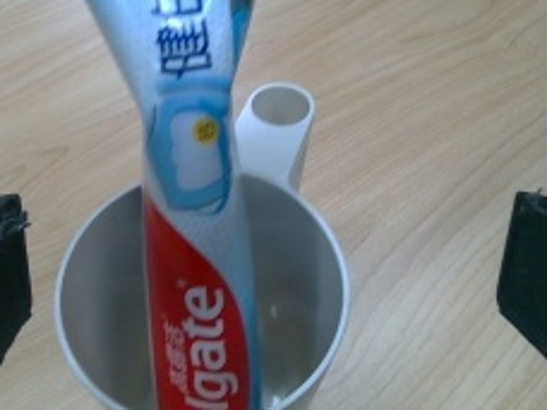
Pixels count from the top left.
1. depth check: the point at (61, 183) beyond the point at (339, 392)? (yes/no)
Yes.
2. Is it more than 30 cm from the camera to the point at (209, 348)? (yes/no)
No.
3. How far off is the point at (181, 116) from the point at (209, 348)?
5.8 cm.
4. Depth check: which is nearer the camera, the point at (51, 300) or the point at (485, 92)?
The point at (51, 300).
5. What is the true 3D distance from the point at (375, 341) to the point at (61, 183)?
17.8 cm.
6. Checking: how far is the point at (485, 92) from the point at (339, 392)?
20.8 cm.
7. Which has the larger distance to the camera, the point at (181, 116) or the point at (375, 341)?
The point at (375, 341).
